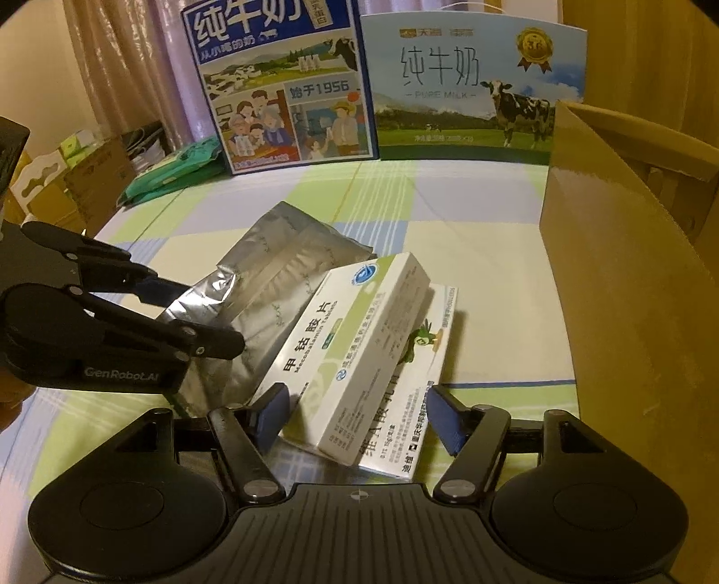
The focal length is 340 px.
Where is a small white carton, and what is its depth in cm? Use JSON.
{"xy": [338, 360], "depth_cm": 16.1}
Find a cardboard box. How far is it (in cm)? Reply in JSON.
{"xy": [637, 293], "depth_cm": 10.8}
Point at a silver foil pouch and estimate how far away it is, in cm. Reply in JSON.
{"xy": [258, 290], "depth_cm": 20.0}
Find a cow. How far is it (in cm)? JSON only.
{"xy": [512, 108], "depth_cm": 32.1}
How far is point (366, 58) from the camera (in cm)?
30.9
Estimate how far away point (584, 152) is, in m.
0.156
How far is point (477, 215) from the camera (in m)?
0.307
